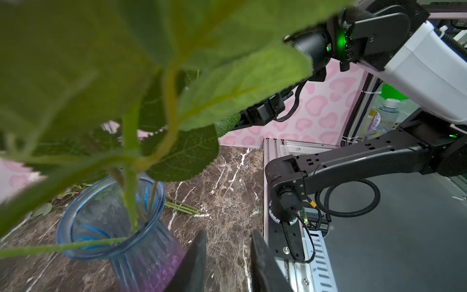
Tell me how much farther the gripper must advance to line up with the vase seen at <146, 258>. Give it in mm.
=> 55 mm.
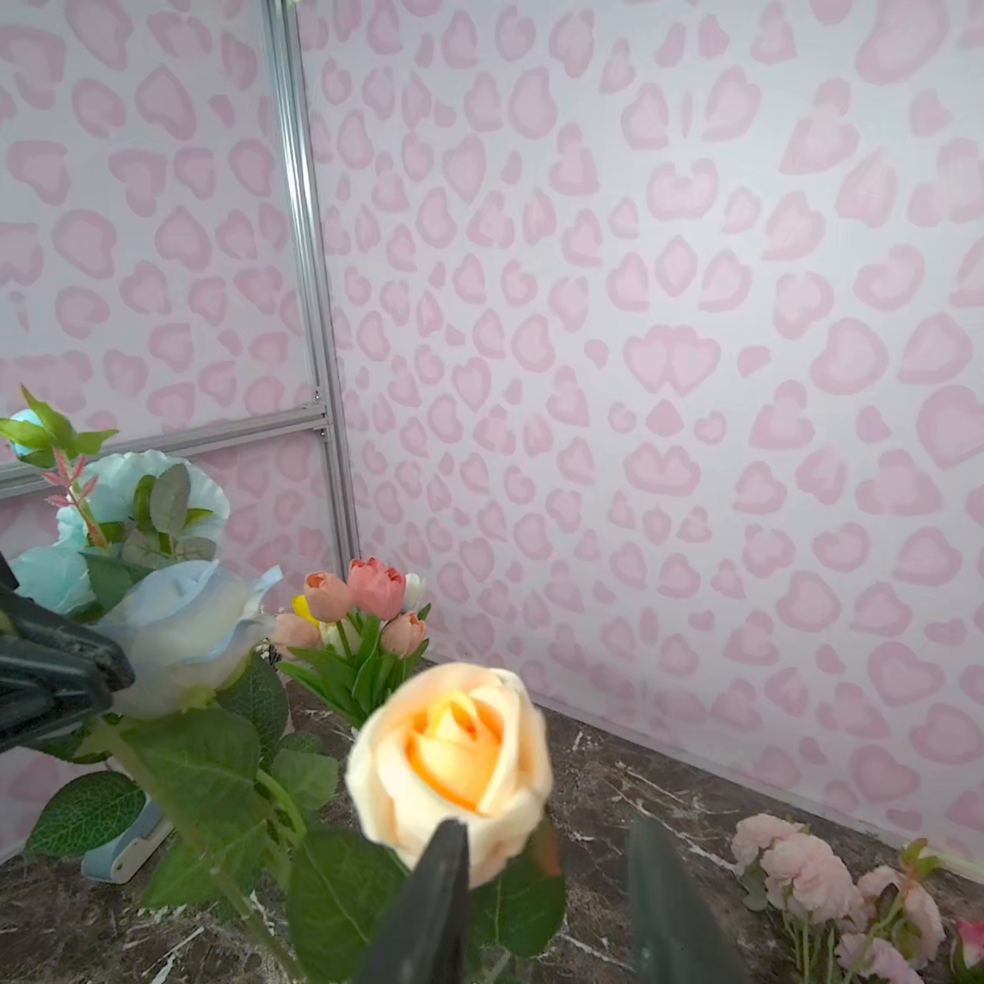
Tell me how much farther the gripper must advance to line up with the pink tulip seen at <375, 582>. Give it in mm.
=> 353 mm.
